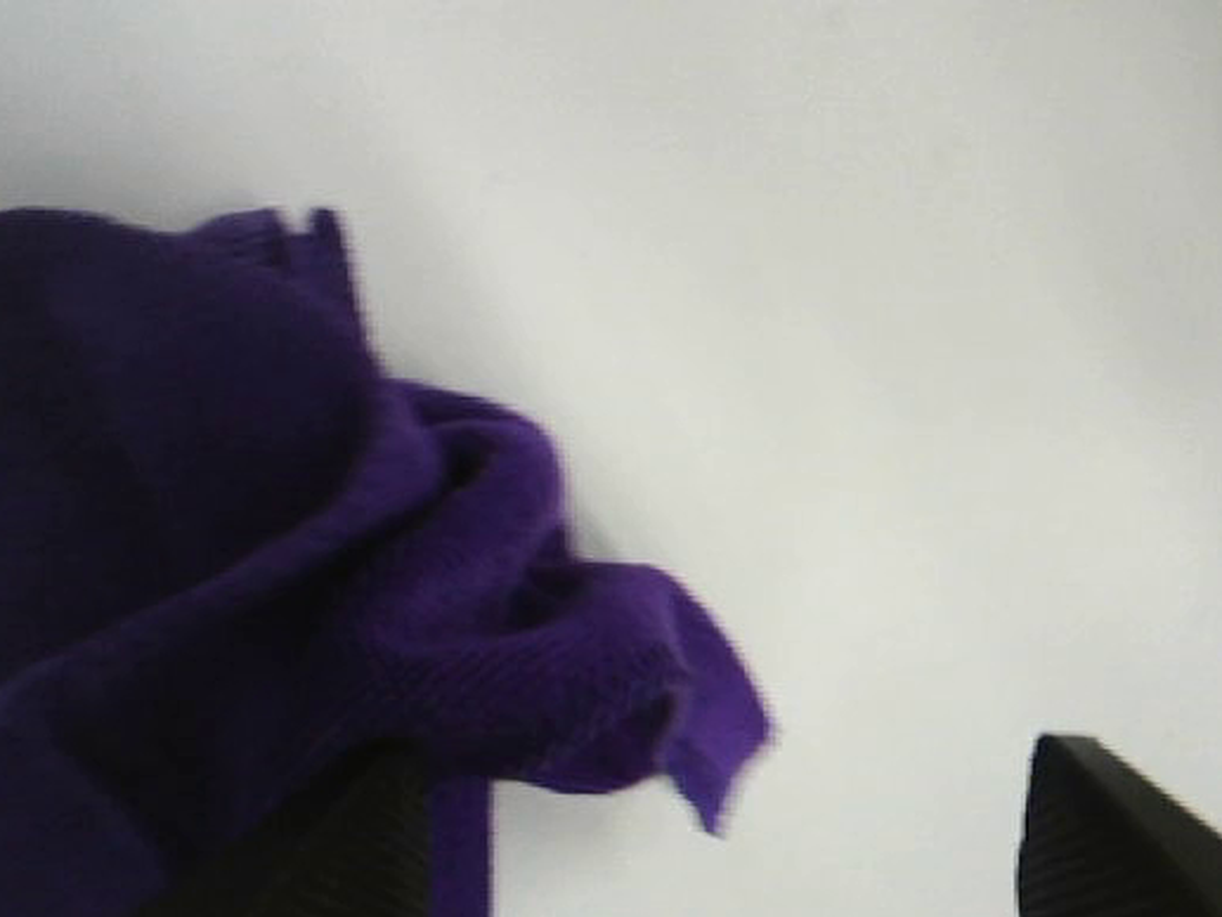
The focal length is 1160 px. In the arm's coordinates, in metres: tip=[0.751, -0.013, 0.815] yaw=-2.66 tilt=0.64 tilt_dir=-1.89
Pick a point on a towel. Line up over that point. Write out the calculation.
Towel: at (230, 499)
Where the gripper would land: (468, 728)
Gap right in the image ≈ -0.043 m
Gap up in the image ≈ 0.034 m
Image right, in the arm's axes = (cos(yaw), sin(yaw)) = (cos(-2.66), sin(-2.66)) = (-0.886, -0.463)
Image up, in the arm's axes = (-sin(yaw), cos(yaw)) = (0.463, -0.886)
Move = gap right × image right + gap up × image up = -0.043 × (-0.886, -0.463) + 0.034 × (0.463, -0.886) = (0.054, -0.010) m
New position = tip + move = (0.751, -0.013) + (0.054, -0.010) = (0.805, -0.023) m
Distance to move = √(0.054² + (-0.010)²) = 0.055 m
Lined up before moving (within 0.02 m)? 0.055 ≥ 0.02, so no
